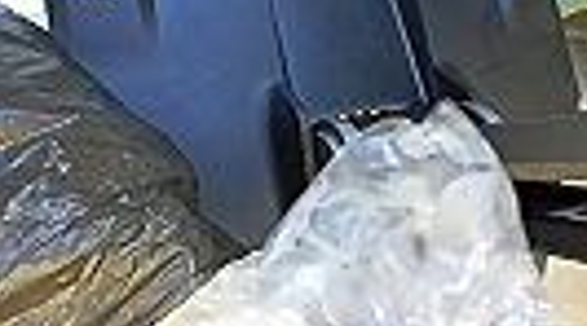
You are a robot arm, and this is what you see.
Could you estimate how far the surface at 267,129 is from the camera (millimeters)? about 423mm
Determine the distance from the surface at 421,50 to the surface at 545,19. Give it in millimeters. about 211mm
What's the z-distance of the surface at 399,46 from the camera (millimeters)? about 536mm
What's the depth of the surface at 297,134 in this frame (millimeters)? about 427mm
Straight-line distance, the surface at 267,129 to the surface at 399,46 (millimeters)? about 237mm
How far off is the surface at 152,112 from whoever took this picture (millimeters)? about 399mm
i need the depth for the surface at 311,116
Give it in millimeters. about 469mm
